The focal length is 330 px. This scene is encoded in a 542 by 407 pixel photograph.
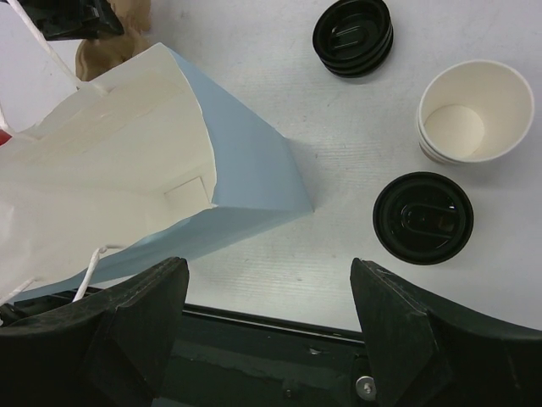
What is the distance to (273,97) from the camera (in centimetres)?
46.3

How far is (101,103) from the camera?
9.66 inches

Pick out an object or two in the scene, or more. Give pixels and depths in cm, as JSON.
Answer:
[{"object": "bag", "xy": [246, 162], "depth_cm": 25.0}]

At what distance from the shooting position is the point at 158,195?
520 millimetres

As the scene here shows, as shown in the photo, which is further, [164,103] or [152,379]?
[164,103]

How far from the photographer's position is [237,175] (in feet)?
0.732

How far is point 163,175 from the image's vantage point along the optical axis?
0.518m

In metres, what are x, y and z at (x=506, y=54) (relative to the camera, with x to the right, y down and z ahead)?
(0.269, -0.168, 0.375)

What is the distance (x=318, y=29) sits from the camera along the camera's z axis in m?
0.404

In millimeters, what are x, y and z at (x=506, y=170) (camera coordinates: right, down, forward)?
(269, -37, 373)

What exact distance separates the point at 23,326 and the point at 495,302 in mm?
446

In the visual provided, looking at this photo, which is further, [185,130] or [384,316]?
[185,130]

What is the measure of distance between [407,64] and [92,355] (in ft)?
1.461

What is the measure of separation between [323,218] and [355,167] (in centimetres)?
7.7

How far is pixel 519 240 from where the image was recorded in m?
0.368

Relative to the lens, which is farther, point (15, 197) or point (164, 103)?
point (15, 197)

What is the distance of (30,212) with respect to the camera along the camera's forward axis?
0.993ft

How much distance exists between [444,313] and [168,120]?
0.902ft
